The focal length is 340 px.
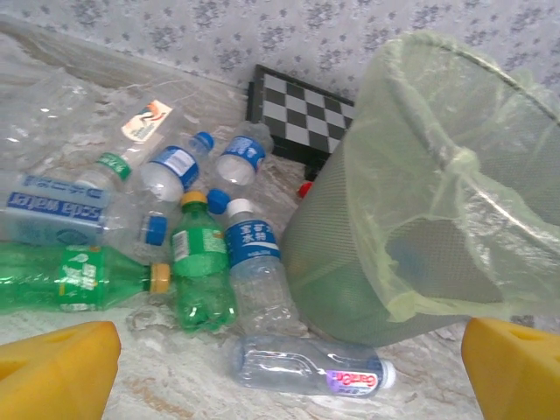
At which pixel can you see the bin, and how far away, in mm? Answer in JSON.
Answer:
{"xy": [411, 211], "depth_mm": 211}

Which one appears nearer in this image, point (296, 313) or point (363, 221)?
point (363, 221)

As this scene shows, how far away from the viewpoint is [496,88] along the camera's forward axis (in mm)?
372

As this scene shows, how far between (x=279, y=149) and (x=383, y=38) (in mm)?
284

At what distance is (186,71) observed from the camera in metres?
0.628

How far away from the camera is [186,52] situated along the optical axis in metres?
0.601

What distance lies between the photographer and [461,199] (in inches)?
7.35

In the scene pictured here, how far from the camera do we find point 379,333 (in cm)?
37.4

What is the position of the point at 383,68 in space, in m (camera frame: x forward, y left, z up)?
(0.245, -0.071, 0.102)

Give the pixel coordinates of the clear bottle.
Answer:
[302, 370]

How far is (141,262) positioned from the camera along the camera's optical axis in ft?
1.240

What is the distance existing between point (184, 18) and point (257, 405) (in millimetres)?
568

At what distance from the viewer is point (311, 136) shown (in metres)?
0.577

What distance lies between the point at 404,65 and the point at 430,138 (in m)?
0.170

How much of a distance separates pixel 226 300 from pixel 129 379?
11.2 cm

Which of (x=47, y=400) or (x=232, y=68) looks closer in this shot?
(x=47, y=400)

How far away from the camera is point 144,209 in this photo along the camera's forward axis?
377 millimetres

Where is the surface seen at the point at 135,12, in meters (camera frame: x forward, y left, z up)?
(0.541, 0.238, 0.315)

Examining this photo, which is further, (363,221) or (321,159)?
(321,159)
